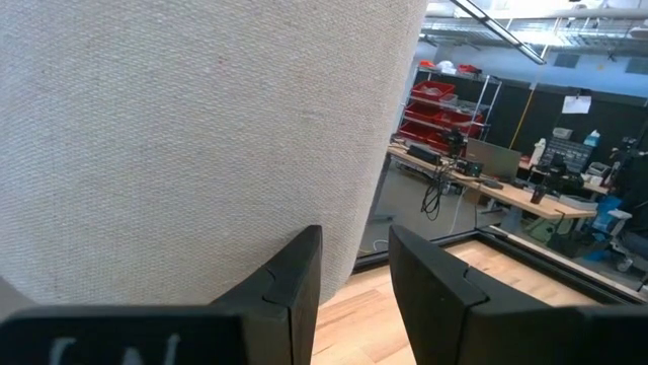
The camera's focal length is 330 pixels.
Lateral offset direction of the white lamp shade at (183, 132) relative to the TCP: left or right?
left
